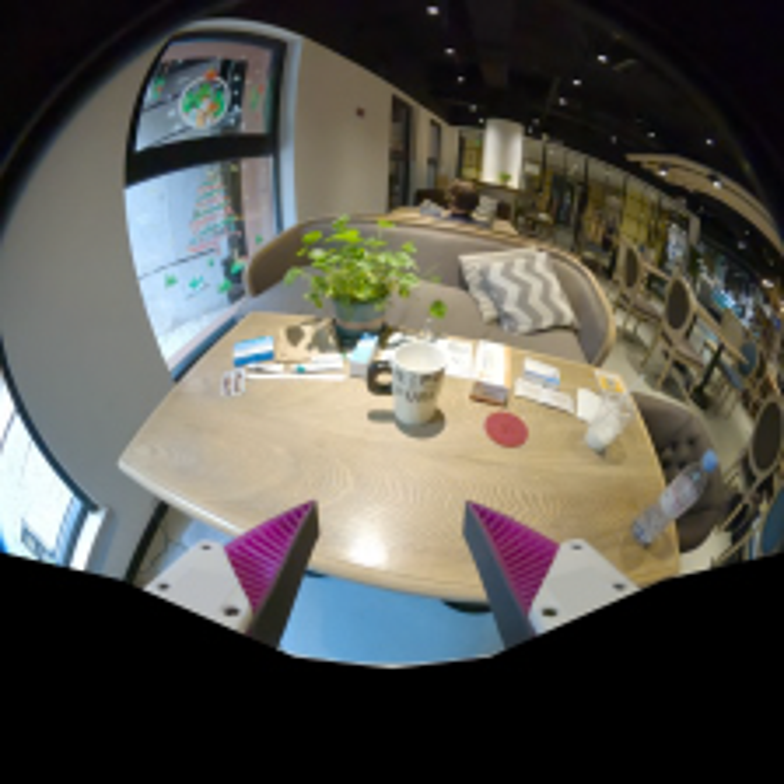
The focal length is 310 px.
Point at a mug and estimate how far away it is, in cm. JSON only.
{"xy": [418, 383], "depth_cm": 48.8}
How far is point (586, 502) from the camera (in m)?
0.44
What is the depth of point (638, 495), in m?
0.44
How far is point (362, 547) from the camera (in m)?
0.39
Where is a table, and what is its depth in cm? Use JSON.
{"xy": [246, 474], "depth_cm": 46.0}
